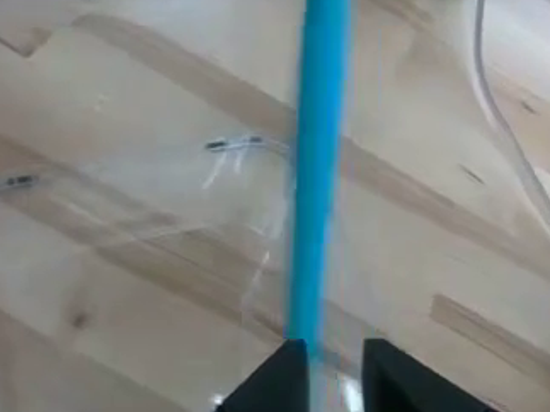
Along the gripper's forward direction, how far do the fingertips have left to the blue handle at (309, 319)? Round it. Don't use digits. nine centimetres
